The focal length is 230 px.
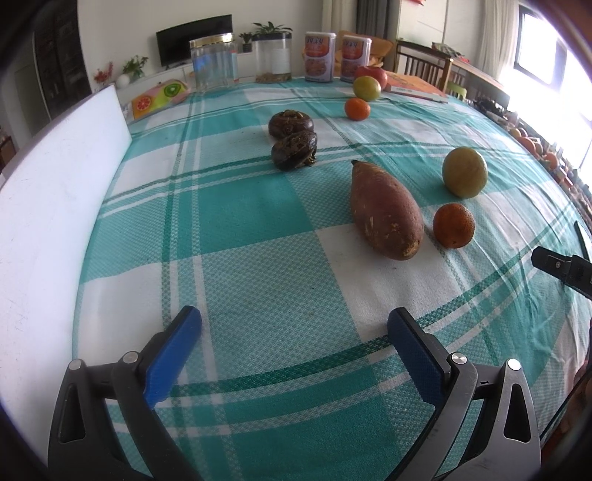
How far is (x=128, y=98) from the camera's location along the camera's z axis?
1680 millimetres

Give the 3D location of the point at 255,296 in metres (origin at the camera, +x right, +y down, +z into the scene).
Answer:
(-0.020, 0.027, 0.119)

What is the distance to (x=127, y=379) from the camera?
0.051 meters

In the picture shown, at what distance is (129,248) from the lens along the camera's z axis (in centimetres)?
13.7

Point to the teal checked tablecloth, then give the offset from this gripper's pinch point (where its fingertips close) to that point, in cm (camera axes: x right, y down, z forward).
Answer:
(241,222), offset (-3.5, -5.0, 1.9)

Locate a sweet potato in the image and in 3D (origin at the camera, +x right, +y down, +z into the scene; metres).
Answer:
[385,211], at (0.049, -0.018, 0.113)

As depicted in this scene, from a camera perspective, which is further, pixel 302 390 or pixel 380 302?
pixel 380 302

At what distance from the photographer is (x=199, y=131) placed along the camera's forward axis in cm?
24.4

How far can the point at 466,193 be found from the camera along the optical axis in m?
0.161

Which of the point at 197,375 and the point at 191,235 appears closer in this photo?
the point at 197,375

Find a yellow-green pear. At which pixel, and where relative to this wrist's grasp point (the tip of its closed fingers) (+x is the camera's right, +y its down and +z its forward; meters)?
[464, 171], offset (0.150, -0.099, 0.020)

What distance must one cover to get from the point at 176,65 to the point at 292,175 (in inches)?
111.13

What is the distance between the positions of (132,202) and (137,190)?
0.016 meters

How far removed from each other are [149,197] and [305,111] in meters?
0.223

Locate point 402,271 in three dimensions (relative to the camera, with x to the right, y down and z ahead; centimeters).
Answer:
(6.6, 1.6, 12.6)

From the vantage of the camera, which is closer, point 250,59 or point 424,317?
point 424,317

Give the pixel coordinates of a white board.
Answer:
(48, 207)

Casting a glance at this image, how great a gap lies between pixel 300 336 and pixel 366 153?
0.181 m

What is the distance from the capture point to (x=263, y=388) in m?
0.091

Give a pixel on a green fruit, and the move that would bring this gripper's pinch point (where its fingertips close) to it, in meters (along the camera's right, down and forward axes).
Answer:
(366,88), offset (0.121, -0.292, 0.165)

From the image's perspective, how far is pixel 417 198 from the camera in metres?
0.168

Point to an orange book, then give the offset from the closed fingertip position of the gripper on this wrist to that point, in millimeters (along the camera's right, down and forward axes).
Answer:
(414, 87), offset (286, -406, 255)

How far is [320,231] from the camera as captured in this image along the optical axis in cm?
14.5
